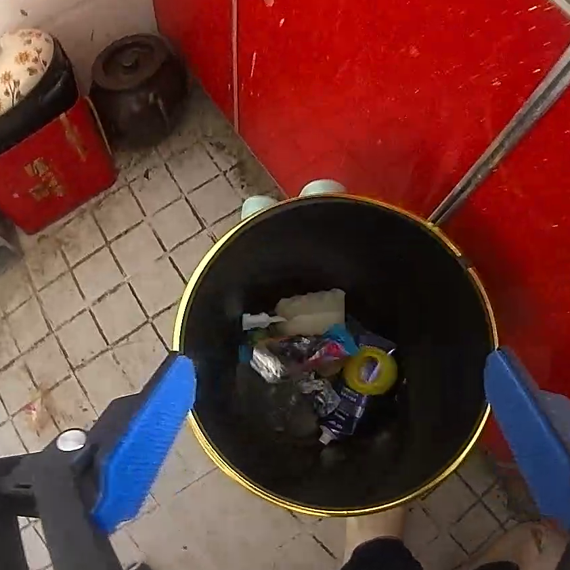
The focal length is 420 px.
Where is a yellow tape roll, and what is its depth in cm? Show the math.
Location: (369, 369)
Opposite edges: (347, 359), (395, 383)
Apparent span = sqrt((395 - 347)^2 + (383 - 359)^2) = 54 px
Real span: about 6.3 cm
Depth = focal length * real span / apparent span = 420 * 6.3 / 54 = 49.0 cm
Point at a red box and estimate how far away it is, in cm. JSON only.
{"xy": [47, 180], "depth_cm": 64.6}
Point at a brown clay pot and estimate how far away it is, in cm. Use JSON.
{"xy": [139, 85], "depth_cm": 69.5}
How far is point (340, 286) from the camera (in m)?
0.478
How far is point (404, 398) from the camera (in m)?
0.444
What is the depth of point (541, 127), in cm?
24.3
